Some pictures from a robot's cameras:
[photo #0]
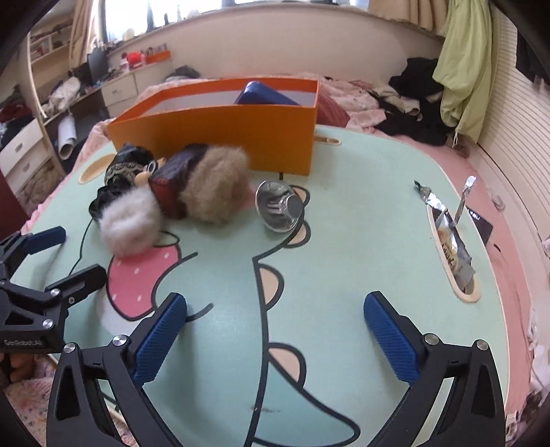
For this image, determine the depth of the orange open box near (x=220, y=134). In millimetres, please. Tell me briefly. Depth: 165 mm.
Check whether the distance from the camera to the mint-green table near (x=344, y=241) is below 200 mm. yep
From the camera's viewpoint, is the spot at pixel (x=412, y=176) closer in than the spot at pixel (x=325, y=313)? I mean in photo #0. nope
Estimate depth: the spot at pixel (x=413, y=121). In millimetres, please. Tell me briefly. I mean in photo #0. Around 727 mm.
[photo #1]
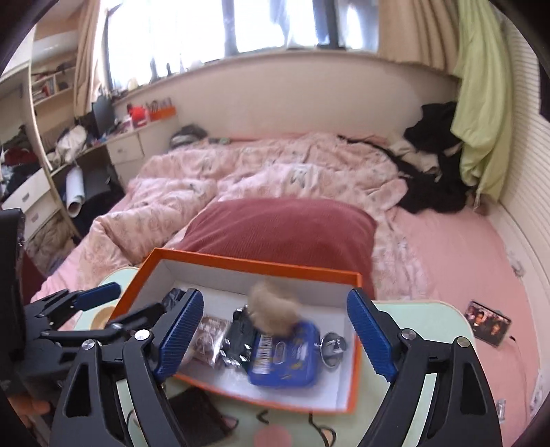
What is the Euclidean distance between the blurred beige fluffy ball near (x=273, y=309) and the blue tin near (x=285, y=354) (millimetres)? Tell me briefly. Roughly 42 mm.
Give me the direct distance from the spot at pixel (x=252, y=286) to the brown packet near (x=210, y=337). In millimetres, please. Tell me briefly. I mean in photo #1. I'd say 75 mm.
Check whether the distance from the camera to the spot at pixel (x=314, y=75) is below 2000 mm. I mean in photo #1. yep
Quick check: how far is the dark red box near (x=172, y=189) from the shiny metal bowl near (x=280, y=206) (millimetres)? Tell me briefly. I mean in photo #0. Approximately 76 mm.
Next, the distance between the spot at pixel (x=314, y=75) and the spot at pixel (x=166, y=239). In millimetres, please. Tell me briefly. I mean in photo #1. I'd say 1106 mm.
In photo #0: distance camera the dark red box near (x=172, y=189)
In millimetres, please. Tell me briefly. 131 mm from the camera.
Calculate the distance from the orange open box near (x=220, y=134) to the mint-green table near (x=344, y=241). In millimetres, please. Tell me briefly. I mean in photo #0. 134 mm or so.
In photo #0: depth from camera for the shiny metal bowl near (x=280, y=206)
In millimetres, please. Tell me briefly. The camera is 139 mm from the shiny metal bowl near (x=280, y=206).
